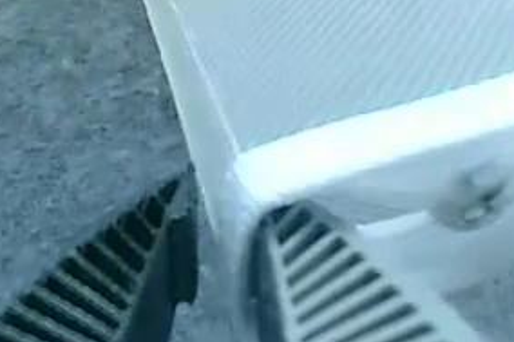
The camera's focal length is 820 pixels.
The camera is 20.7 centimetres above the tabletop.
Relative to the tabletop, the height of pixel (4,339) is 11.2 centimetres.
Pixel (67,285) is 10.5 centimetres above the tabletop.
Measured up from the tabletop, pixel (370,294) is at 10.6 centimetres.
